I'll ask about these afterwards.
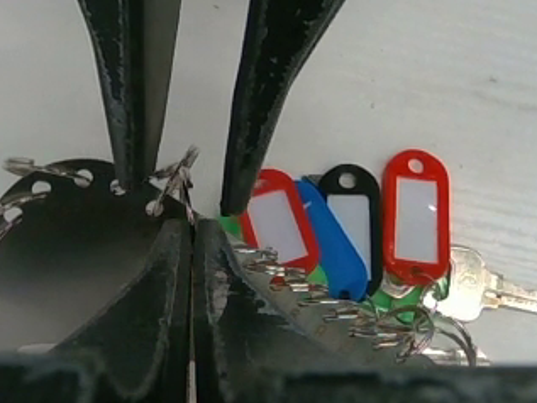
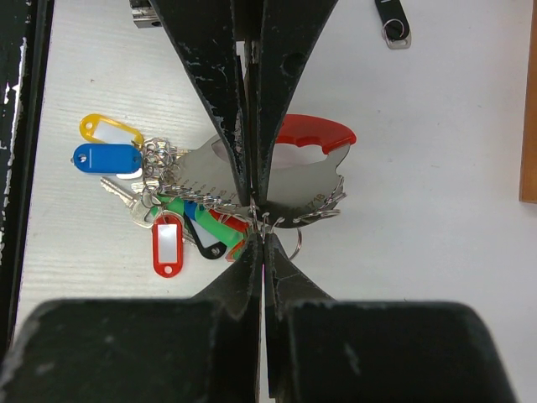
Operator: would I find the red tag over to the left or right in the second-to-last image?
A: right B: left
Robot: A
